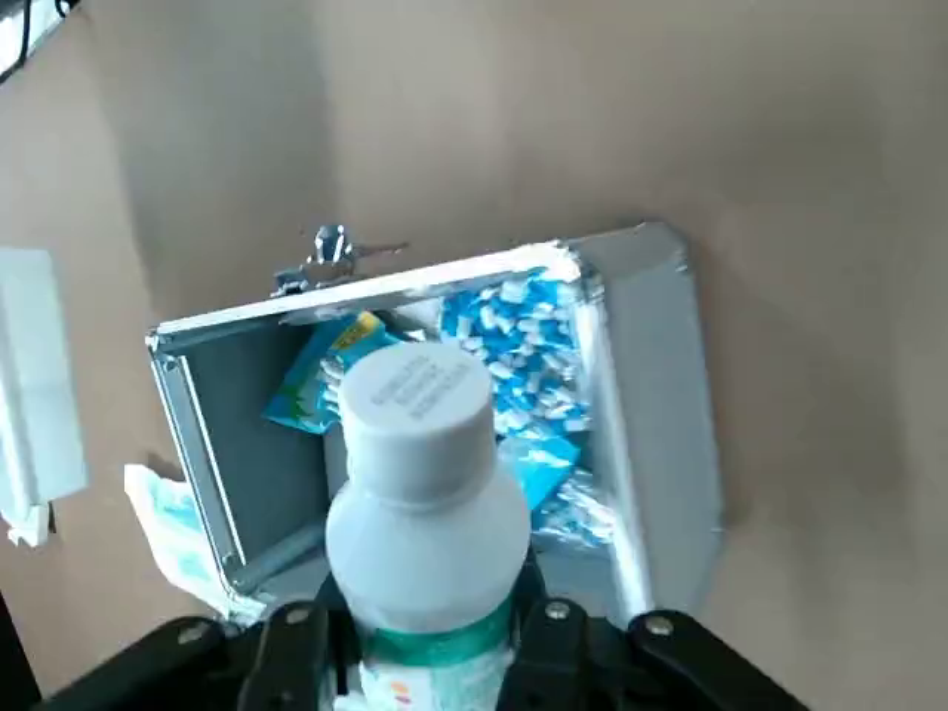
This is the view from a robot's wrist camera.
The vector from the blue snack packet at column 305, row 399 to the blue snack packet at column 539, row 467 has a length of 14.8 cm.
